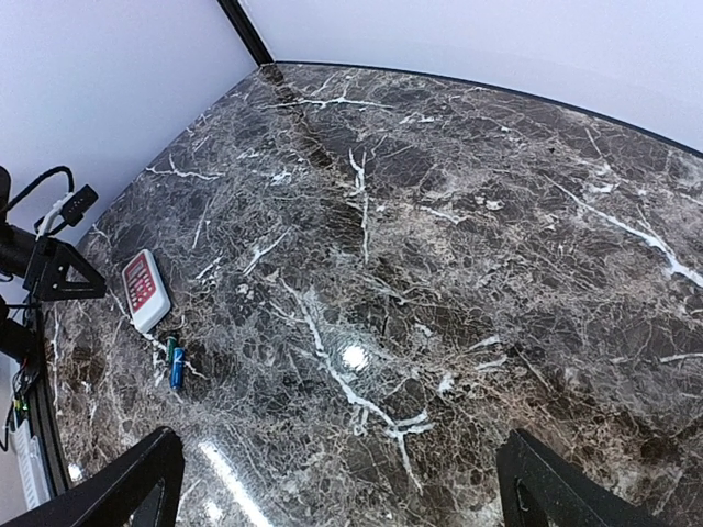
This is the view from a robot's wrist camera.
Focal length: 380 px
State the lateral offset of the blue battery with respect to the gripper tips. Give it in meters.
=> 0.167 metres left
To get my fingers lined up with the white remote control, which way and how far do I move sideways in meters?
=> 0.235 metres left
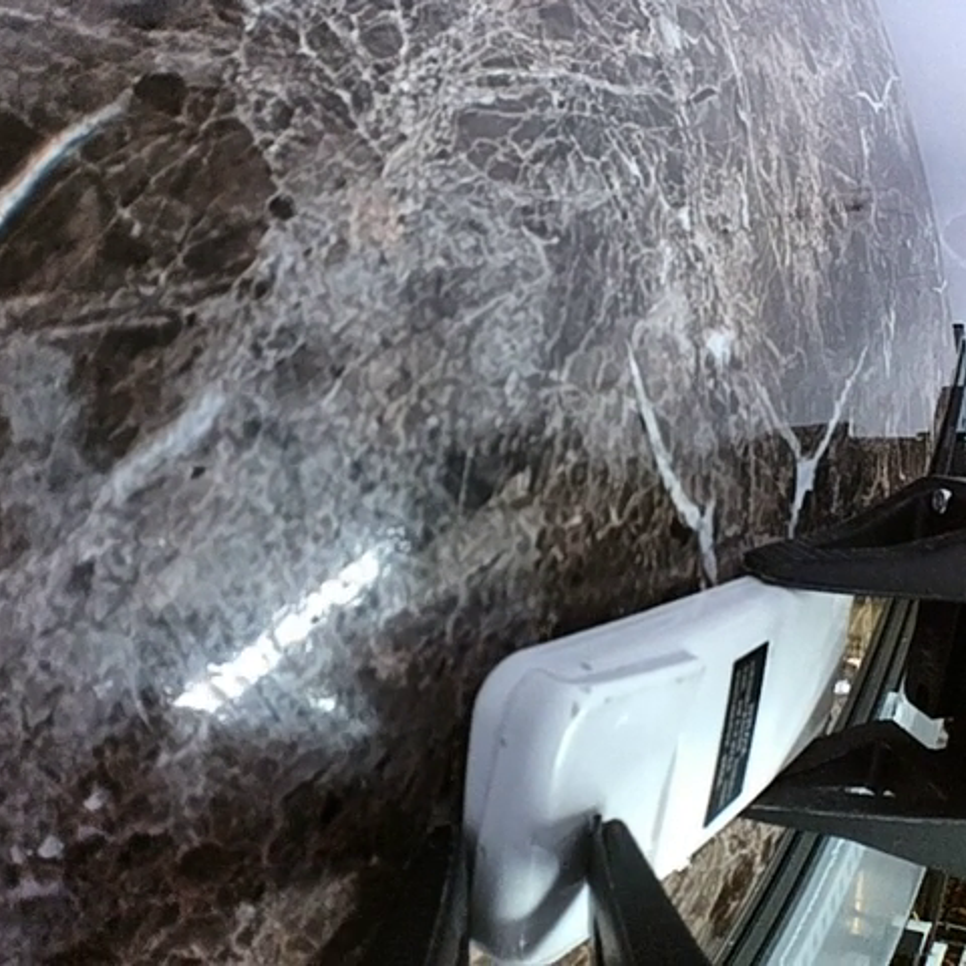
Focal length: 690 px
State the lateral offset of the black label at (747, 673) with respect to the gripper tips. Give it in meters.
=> 0.042 metres right
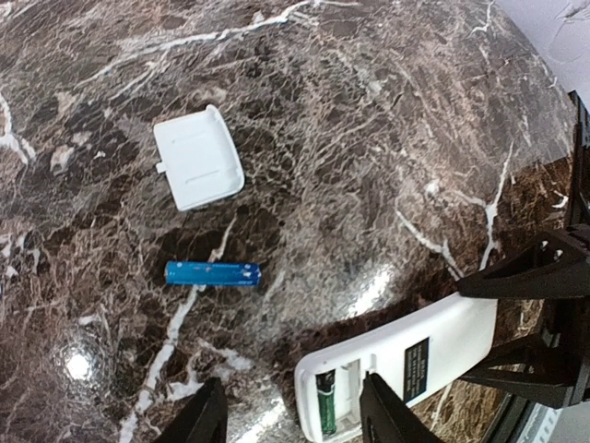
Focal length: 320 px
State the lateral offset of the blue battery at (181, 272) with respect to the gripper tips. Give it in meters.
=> 0.049 metres left
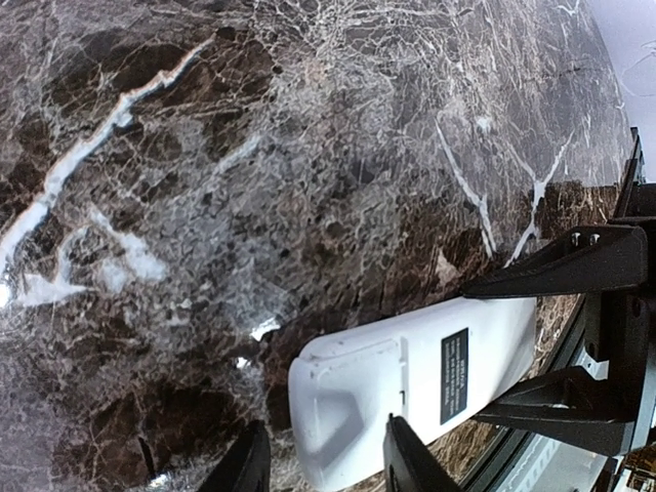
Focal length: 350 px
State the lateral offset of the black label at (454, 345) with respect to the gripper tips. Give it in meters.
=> 0.048 metres right
